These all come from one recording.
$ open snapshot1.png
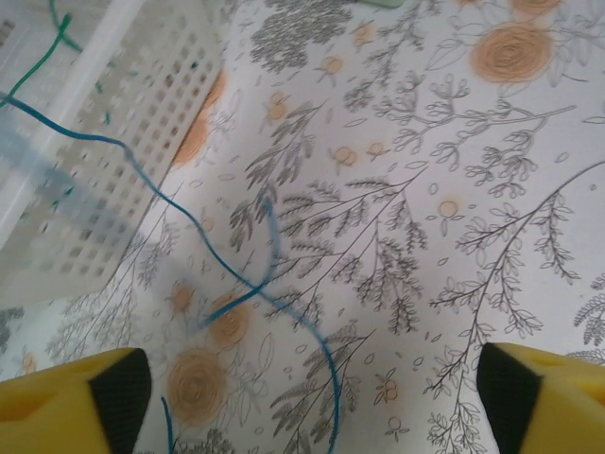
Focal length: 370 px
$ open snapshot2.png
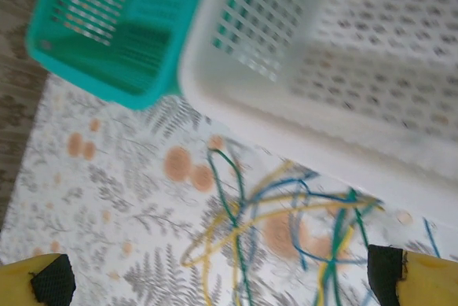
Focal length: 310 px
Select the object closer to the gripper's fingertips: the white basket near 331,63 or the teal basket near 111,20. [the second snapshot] white basket
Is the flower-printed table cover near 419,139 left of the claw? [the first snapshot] No
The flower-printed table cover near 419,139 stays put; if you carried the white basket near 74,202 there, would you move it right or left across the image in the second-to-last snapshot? right
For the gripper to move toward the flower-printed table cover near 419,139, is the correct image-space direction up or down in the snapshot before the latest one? up
